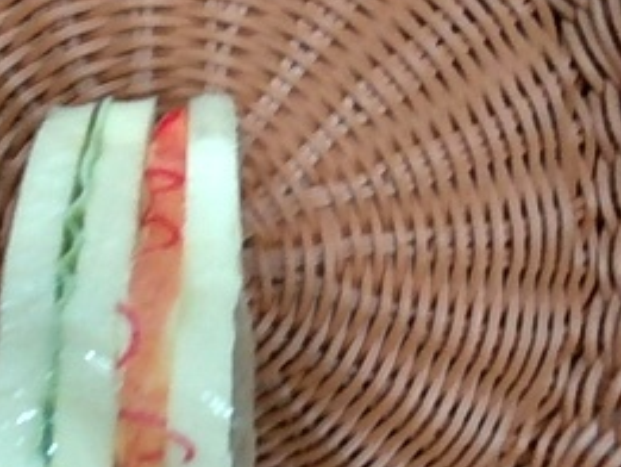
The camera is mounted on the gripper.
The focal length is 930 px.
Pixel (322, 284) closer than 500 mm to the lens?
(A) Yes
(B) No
(A)
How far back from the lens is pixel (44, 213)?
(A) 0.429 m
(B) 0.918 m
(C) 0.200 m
(C)
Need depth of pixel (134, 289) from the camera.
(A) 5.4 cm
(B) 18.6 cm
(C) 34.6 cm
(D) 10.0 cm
(B)
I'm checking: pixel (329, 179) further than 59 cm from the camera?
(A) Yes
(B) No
(B)
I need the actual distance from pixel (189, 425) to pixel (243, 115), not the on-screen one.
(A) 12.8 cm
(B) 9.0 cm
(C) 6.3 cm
(B)
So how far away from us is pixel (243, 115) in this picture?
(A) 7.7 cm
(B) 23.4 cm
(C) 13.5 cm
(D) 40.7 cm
(B)
